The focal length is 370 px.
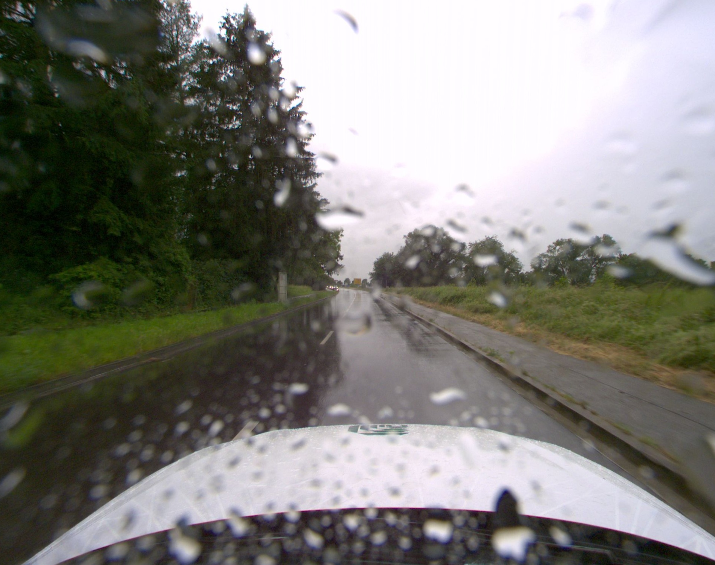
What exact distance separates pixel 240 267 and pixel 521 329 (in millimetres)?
20080

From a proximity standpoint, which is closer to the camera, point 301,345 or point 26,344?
point 26,344

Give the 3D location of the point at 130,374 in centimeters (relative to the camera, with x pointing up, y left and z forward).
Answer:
(-200, 496, 821)

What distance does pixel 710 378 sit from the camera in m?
4.95

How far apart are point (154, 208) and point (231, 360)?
38.5 feet

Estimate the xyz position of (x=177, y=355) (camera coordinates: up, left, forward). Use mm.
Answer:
(-1926, 4818, 10047)

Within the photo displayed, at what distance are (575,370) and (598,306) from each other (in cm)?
581

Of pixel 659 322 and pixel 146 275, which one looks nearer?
pixel 659 322

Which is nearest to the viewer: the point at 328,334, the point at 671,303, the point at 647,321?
the point at 647,321

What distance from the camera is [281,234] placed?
3221 cm

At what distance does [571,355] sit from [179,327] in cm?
992

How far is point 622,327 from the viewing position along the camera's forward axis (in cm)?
790

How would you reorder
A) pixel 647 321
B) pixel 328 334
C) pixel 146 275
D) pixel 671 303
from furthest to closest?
pixel 146 275, pixel 328 334, pixel 671 303, pixel 647 321

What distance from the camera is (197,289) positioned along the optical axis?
68.4ft

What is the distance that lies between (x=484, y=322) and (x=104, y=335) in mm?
11748

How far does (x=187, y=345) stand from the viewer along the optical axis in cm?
991

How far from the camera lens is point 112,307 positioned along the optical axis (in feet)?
45.6

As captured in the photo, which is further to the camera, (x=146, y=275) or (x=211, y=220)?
(x=211, y=220)

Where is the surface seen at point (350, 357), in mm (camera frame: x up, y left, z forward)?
(-1592, 140, 7847)

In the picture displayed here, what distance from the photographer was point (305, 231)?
94.7 ft

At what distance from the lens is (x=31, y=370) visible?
561cm

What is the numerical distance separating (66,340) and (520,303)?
14129 mm

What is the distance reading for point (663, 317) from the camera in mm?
7597
